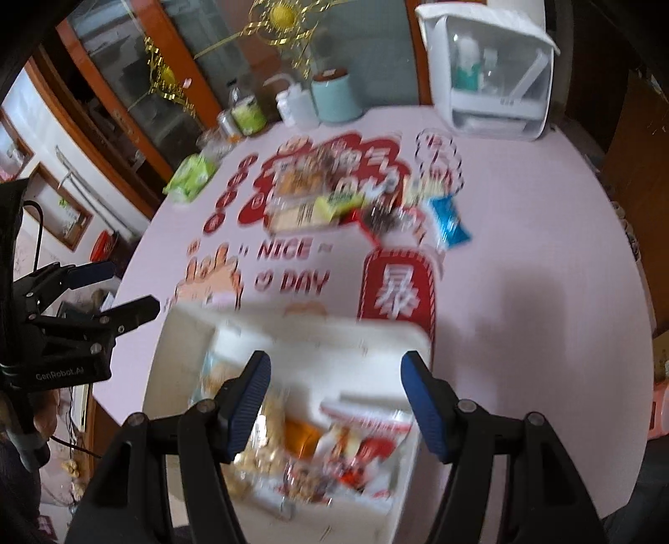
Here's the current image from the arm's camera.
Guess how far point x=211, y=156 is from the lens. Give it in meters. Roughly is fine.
Estimated at 0.63 m.
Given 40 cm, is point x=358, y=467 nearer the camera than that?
yes
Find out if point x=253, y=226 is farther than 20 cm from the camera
yes
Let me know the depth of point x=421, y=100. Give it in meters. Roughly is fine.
Close to 0.53 m.
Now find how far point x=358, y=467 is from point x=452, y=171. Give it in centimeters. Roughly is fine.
Straight line: 46 cm.
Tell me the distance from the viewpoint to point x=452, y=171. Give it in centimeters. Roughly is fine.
Roughly 39 cm from the viewpoint.
